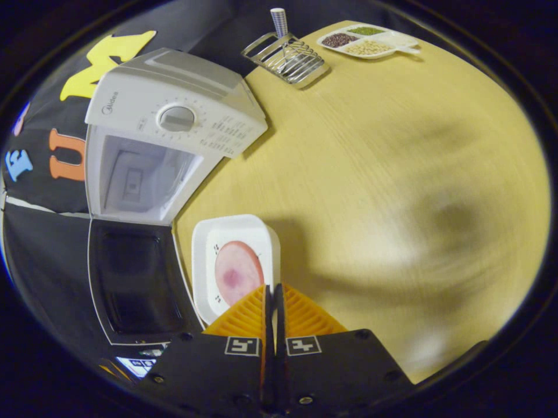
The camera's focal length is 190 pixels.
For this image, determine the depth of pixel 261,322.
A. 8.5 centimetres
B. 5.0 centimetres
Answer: A. 8.5 centimetres
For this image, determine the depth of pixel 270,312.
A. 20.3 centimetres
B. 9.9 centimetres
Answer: B. 9.9 centimetres
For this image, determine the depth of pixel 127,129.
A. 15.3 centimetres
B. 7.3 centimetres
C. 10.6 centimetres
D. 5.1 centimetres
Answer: C. 10.6 centimetres
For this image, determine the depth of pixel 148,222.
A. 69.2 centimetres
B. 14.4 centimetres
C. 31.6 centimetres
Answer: C. 31.6 centimetres
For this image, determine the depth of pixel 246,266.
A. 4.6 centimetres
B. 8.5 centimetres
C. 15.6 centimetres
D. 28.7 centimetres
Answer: C. 15.6 centimetres
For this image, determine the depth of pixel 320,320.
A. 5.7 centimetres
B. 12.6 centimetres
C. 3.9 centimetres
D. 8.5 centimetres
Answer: D. 8.5 centimetres
